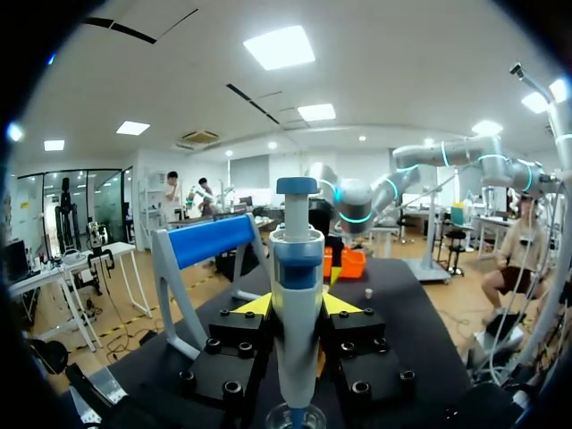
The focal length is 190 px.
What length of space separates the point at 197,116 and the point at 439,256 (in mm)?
4866

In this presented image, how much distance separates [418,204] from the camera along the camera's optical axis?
15.169 feet

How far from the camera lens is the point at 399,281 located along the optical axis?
0.617 metres

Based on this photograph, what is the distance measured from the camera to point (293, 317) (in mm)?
80

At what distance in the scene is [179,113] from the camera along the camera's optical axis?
2.343 meters

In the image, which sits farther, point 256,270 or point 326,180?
point 256,270

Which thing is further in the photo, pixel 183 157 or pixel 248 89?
pixel 183 157

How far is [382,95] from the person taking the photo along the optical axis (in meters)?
2.184

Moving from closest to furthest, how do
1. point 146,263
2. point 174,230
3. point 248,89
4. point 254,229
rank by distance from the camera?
point 174,230
point 254,229
point 248,89
point 146,263

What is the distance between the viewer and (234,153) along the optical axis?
5382 mm

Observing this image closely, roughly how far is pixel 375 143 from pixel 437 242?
3.048m

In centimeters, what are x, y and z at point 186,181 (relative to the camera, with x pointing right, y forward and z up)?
(-314.8, 479.4, 119.7)

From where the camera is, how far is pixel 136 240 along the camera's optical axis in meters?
3.527

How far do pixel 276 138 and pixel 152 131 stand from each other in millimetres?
2888

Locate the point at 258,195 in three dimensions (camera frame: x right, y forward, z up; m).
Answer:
(-1.159, 6.028, 0.896)

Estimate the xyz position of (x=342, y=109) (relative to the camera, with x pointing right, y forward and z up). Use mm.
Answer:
(863, 2893, 2038)

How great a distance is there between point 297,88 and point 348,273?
2587 mm

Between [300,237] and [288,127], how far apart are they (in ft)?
14.206

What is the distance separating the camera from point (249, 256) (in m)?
1.917

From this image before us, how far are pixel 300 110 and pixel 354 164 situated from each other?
2767mm

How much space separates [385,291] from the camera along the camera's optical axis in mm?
557

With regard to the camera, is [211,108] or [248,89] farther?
[211,108]

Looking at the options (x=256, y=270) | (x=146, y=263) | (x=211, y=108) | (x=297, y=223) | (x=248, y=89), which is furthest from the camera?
(x=146, y=263)
